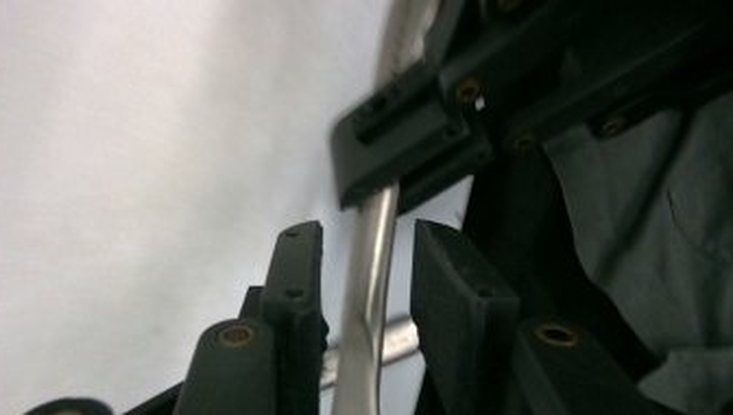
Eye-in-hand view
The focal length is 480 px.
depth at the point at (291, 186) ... 155 millimeters
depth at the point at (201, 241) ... 144 millimeters
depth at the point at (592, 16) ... 111 millimeters
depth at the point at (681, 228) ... 254 millimeters
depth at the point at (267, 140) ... 154 millimeters
